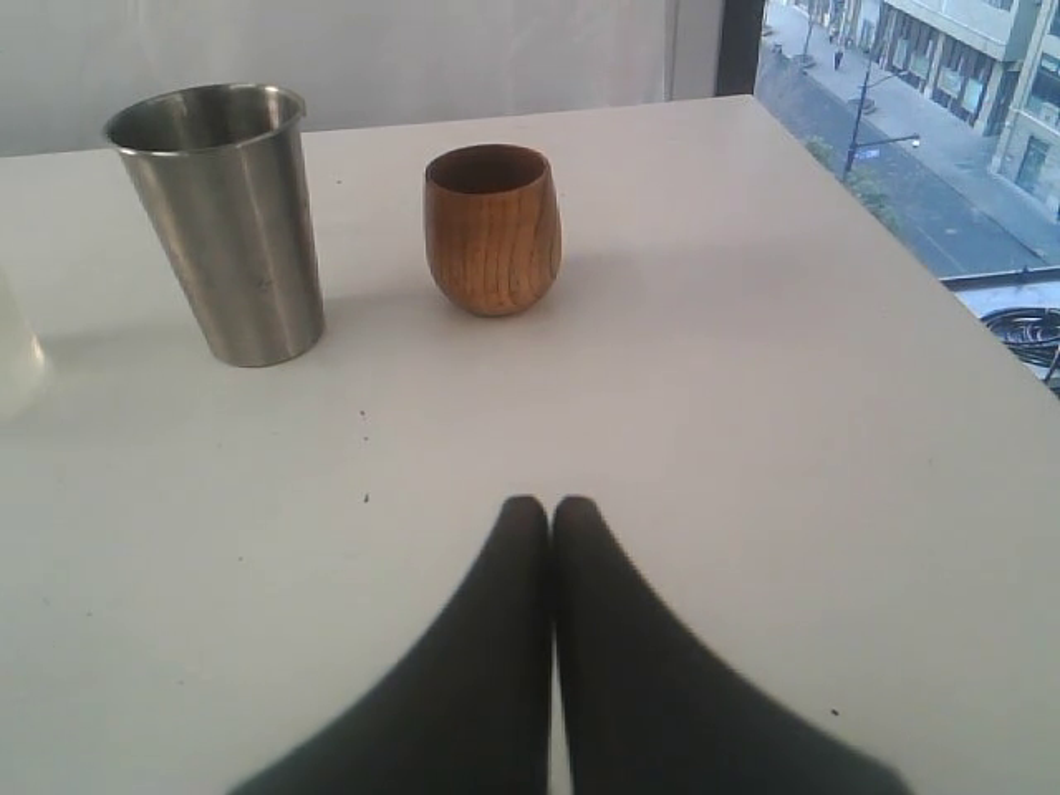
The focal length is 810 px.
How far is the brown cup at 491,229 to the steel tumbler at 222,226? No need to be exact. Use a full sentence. Measured in 3D, the distance from the brown cup at 491,229 to the steel tumbler at 222,226 is 13 cm.
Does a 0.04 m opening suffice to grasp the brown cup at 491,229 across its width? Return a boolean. false
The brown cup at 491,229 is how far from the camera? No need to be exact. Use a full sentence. From the lens, the brown cup at 491,229 is about 43 cm away.
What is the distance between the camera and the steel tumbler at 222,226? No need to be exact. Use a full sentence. The camera sees the steel tumbler at 222,226 at a depth of 38 cm.
